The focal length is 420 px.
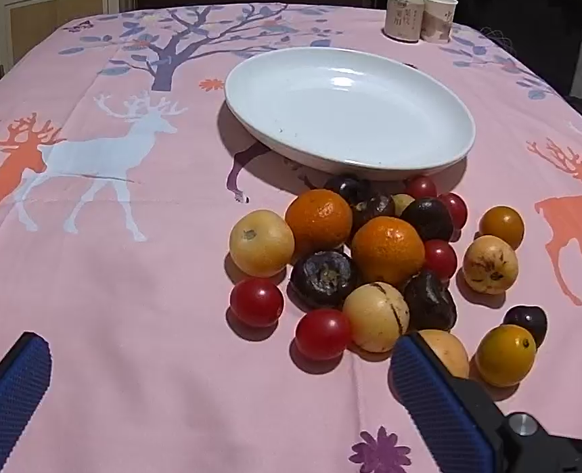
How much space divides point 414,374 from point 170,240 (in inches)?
8.66

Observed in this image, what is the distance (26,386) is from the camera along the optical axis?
0.271 ft

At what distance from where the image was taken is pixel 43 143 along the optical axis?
348 millimetres

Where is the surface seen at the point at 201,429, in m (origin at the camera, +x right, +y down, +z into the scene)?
(-0.042, 0.097, 0.190)

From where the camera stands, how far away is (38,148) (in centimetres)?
34.2

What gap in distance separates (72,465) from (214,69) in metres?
0.47

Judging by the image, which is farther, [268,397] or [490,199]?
[490,199]

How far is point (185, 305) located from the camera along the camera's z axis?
0.25 meters

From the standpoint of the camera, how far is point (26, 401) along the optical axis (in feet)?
0.27

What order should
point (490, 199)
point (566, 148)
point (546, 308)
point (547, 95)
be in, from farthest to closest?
point (547, 95), point (566, 148), point (490, 199), point (546, 308)

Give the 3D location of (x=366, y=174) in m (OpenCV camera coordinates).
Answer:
(0.061, -0.048, 0.325)

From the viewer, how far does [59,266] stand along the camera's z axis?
0.819 ft

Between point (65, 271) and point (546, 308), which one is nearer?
point (65, 271)

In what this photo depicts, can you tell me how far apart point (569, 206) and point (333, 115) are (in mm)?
270

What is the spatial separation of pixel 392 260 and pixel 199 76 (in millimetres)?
359

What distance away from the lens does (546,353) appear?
0.24 metres

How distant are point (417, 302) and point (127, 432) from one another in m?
0.17

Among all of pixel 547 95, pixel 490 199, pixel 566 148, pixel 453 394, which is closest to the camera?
pixel 453 394

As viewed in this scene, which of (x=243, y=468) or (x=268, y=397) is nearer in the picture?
(x=243, y=468)

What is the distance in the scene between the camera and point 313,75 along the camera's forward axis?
476 millimetres

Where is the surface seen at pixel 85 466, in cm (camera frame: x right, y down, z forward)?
(-9.5, 11.5, 16.2)

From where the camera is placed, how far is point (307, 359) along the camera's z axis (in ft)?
0.75

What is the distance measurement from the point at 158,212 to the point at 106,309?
95mm
